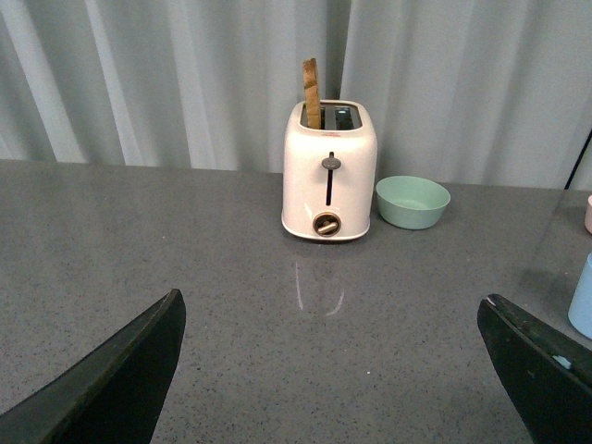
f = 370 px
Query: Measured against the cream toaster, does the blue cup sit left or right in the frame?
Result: right
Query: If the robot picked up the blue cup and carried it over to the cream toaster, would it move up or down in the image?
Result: up
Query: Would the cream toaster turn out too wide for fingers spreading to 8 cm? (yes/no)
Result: Yes
